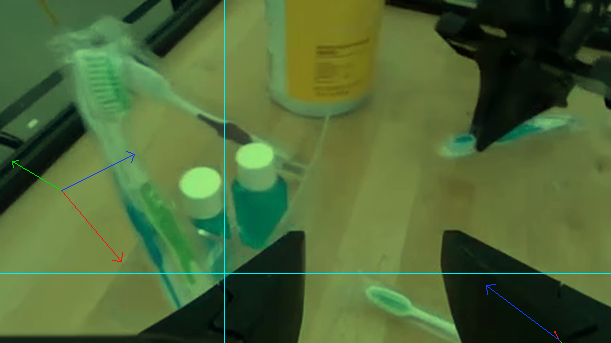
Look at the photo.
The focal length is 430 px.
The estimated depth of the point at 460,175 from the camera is 36.8 cm.
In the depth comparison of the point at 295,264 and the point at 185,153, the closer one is the point at 295,264.
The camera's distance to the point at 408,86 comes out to 44.9 cm.
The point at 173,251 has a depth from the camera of 22.2 cm.
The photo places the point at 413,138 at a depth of 39.8 cm.
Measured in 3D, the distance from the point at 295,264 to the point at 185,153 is 31.3 cm.
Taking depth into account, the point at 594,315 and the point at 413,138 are 34.5 cm apart.
